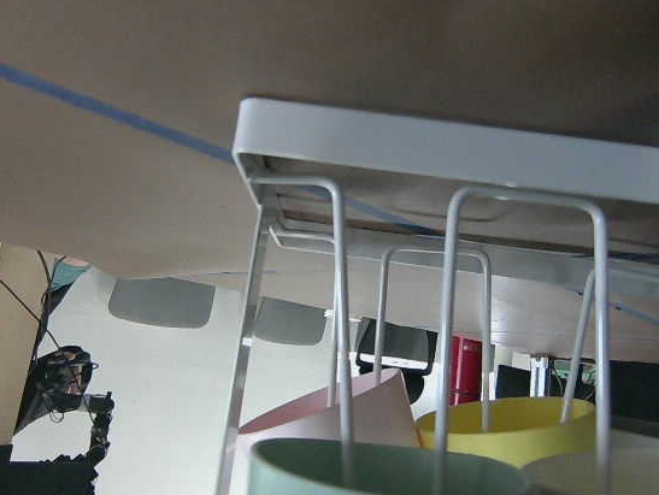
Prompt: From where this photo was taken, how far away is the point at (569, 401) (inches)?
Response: 9

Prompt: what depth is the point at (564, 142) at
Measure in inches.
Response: 5

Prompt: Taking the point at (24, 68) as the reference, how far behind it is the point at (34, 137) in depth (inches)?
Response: 2

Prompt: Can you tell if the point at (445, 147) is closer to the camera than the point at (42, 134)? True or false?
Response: True

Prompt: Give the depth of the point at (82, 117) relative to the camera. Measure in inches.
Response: 7

